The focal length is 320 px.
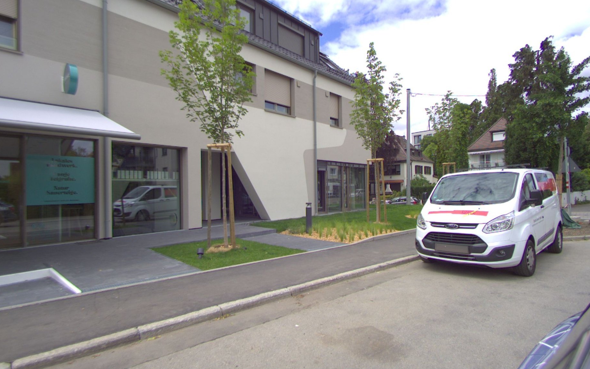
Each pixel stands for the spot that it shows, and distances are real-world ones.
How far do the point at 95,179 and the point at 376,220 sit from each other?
31.3 ft

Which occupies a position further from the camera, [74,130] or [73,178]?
[73,178]

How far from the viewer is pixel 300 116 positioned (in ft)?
48.7

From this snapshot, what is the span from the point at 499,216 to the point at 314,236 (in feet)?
17.0

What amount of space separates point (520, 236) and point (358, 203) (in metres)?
16.8

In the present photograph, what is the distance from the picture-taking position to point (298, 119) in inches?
581

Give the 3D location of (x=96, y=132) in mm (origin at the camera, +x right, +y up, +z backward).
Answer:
(-3766, 951, -6033)

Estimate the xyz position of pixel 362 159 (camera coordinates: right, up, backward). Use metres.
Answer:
(4.05, 1.42, -19.02)

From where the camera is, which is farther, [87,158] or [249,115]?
[249,115]

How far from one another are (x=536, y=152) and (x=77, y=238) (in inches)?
1172

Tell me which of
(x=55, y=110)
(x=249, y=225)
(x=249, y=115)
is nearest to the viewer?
(x=55, y=110)

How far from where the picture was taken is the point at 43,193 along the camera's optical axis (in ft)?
26.0

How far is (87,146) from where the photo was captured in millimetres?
9283

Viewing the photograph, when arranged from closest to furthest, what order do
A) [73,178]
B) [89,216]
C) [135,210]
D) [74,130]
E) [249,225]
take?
[74,130] < [73,178] < [89,216] < [249,225] < [135,210]

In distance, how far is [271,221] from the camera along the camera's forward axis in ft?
39.2

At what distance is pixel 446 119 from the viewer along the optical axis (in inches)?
679

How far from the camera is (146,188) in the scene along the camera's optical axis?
54.8 feet

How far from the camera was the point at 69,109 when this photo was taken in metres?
7.69

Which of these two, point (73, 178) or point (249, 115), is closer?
point (73, 178)

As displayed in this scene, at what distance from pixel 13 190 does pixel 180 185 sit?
14.1ft

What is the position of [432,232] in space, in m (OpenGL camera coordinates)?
(2.64, -0.88, -6.17)

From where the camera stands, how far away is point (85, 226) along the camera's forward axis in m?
9.59

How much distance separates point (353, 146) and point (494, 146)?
3431cm
